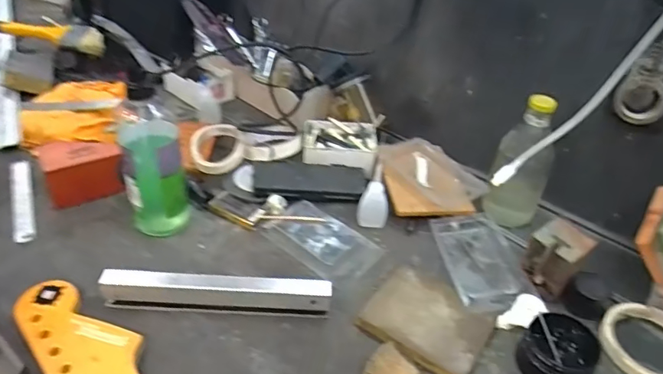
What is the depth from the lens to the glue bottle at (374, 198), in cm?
62.2
